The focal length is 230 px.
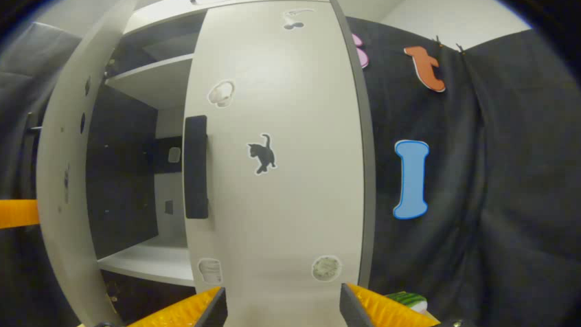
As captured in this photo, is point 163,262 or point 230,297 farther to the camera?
point 163,262

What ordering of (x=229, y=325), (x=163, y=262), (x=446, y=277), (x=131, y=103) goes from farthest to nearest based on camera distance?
(x=446, y=277) → (x=131, y=103) → (x=163, y=262) → (x=229, y=325)

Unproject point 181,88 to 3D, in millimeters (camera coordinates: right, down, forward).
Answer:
(-270, -231, 482)

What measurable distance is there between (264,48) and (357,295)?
37.2cm

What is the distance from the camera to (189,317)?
79mm

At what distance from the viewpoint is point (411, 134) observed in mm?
667

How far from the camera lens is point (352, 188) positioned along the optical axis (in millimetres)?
282

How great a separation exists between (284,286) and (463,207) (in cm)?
78.4

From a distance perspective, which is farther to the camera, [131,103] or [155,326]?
[131,103]

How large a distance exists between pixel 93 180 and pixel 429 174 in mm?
956

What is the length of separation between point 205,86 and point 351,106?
214 mm

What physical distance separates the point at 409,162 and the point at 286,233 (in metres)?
0.571

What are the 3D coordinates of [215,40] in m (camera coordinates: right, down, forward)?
(-0.122, -0.248, 0.306)

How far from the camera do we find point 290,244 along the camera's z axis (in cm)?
27.3

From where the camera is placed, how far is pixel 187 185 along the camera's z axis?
24.3 centimetres

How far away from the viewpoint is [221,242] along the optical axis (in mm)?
270

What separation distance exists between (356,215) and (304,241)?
0.081 m

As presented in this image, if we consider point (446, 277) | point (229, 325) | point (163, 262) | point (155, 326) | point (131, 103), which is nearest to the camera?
point (155, 326)

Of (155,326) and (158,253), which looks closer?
(155,326)

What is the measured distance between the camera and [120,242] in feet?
1.225

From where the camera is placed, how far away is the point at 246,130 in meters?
0.289

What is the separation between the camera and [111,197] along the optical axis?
37.2cm

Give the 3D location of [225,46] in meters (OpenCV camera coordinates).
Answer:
(-0.102, -0.227, 0.305)
